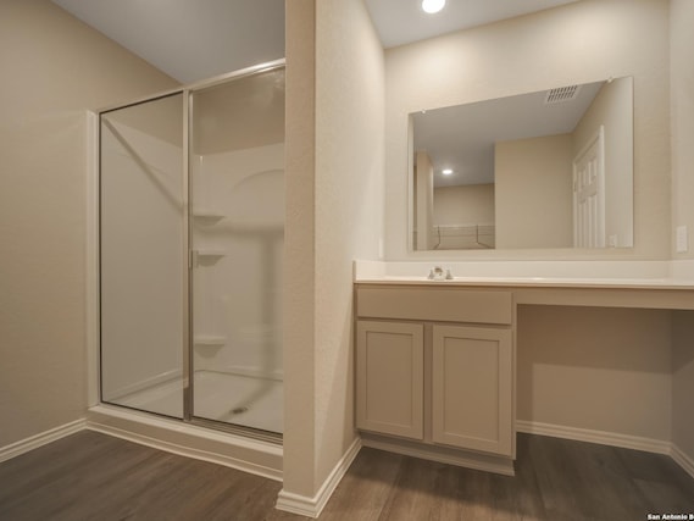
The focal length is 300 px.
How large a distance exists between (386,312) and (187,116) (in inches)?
62.6

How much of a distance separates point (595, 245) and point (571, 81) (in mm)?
925

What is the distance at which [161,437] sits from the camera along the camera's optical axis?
159cm

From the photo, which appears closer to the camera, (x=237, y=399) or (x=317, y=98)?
(x=317, y=98)

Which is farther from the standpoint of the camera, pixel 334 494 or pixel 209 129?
pixel 209 129

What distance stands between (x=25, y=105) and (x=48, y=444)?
5.89 ft

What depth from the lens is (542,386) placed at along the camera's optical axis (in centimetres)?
160

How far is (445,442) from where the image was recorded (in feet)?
4.32

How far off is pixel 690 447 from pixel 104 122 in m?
3.57

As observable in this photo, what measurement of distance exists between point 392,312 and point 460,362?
1.23ft

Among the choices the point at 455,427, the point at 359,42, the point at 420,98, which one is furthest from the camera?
the point at 420,98

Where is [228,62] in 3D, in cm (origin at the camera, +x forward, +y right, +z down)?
(233, -90, -151)

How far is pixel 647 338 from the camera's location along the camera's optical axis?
142 cm

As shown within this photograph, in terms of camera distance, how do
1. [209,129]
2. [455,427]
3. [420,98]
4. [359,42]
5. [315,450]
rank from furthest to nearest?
[209,129] > [420,98] > [359,42] > [455,427] > [315,450]

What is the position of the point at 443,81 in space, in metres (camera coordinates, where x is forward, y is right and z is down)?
(1.85, 0.61, -1.13)

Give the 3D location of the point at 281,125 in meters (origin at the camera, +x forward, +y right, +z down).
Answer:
(2.20, -0.47, -0.99)

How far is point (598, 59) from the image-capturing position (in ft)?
5.09

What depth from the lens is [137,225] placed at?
2161 mm

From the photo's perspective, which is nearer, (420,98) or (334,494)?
(334,494)

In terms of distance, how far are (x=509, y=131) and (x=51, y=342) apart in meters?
2.88

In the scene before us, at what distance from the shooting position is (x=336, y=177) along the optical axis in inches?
50.6

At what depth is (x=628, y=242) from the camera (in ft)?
4.85

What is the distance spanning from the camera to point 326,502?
1.17 metres
